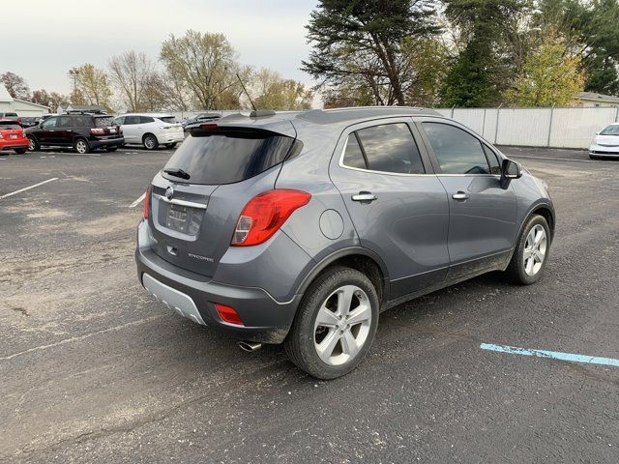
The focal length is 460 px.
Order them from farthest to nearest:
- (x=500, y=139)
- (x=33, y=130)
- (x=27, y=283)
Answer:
(x=500, y=139) → (x=33, y=130) → (x=27, y=283)

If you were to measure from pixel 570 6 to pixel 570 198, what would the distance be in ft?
136

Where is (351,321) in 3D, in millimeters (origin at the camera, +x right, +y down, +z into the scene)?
(277, 588, 3016)

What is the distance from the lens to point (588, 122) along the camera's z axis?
23969mm

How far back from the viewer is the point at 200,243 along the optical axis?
2.82m

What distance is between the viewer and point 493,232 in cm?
399

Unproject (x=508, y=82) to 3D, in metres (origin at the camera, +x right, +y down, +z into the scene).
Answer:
(14.92, -11.22, 34.44)

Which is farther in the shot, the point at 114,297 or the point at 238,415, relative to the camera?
the point at 114,297

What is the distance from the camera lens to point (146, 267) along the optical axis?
3230 millimetres

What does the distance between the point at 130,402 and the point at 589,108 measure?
27128 millimetres

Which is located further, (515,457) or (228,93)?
(228,93)

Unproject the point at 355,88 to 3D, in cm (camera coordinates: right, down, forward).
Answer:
(370, -1156, 3691)

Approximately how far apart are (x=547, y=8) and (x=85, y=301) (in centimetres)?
4227

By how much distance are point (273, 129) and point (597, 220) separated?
6.83 meters

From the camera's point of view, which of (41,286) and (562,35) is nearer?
(41,286)

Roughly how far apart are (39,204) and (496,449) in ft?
29.8

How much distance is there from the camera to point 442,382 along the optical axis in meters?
2.98

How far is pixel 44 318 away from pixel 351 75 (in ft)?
115

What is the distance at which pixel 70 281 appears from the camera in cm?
479

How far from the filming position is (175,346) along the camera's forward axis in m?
3.43

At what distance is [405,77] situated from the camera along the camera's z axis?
36750mm

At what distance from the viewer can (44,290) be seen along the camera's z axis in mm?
4566

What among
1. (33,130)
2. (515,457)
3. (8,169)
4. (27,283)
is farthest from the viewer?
(33,130)
